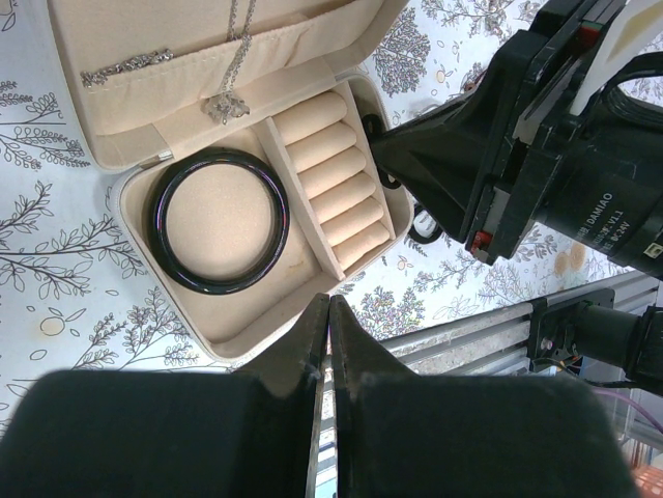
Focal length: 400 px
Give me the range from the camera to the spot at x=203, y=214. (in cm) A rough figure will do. 21
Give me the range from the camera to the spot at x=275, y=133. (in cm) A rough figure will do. 20
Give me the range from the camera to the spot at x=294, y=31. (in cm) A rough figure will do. 17
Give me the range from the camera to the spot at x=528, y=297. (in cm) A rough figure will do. 43
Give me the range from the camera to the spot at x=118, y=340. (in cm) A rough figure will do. 20
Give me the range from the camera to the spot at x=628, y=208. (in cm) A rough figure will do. 14
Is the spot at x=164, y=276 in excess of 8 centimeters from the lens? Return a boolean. true
